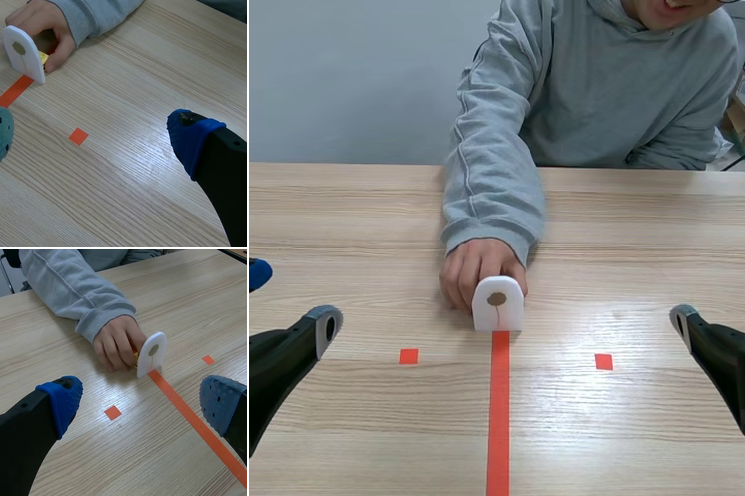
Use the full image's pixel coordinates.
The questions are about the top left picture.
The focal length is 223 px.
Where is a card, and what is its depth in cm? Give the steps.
Pixel: (23, 52)
Edge pixels: (12, 25), (35, 80)
Span in the image = sqrt((35 - 12)^2 + (80 - 25)^2) = 60 px
True span ≈ 8.5 cm
Depth = focal length * true span / span in the image = 223 * 8.5 / 60 = 31.6 cm
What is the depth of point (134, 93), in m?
0.347
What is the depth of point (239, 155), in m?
0.073
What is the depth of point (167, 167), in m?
0.298
